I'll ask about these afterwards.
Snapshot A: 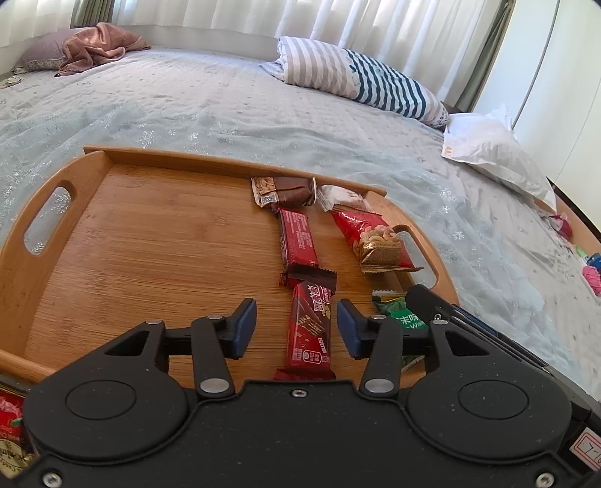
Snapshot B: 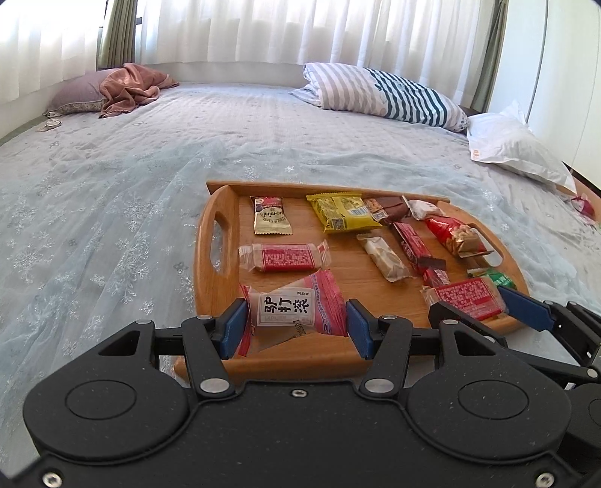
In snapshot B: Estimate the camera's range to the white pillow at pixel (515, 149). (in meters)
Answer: approximately 0.790 m
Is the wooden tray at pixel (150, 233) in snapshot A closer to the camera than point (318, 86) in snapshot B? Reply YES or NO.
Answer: YES
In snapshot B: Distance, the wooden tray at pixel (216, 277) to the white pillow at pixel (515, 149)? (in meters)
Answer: approximately 1.114 m
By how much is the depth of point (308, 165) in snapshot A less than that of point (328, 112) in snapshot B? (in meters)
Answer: 0.612 m
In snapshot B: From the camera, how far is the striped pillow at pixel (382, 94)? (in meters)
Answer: approximately 1.114 m
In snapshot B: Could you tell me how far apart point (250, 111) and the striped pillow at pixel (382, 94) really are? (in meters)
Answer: approximately 0.651 m
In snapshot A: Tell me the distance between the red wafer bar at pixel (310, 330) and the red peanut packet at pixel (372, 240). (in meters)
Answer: approximately 0.099 m
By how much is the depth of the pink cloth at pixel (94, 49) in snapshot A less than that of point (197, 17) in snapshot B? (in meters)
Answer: 0.520 m
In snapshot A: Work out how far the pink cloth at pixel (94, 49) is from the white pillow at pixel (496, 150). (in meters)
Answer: approximately 1.447 m
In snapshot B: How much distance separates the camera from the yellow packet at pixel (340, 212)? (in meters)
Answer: approximately 0.330 m
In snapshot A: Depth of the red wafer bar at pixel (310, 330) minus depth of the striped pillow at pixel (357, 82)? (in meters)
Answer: approximately -0.854 m
